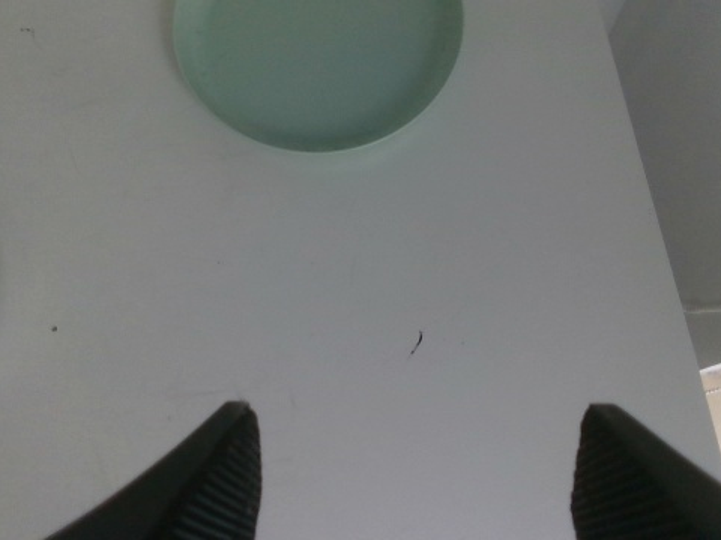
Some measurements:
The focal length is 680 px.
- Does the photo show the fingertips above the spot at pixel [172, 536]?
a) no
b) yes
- b
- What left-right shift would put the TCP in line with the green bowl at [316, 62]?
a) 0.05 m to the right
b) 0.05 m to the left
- b
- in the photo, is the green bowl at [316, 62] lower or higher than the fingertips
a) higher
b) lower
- a
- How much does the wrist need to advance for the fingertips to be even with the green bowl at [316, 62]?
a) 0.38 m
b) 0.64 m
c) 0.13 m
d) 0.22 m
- a
